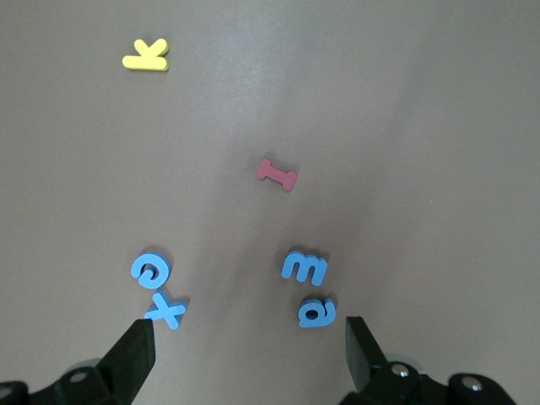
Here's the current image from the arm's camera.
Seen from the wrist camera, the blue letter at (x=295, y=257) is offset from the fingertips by 0.03m right.
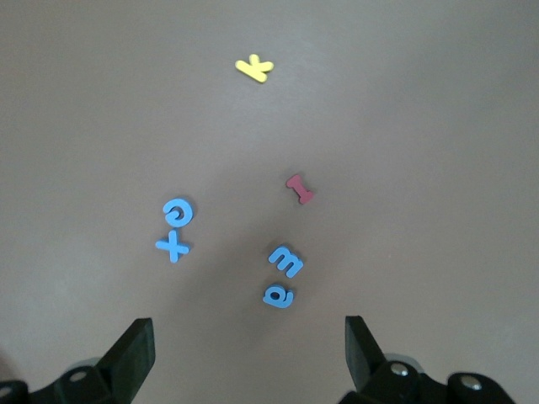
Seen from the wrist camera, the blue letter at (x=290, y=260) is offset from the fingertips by 0.04m right.
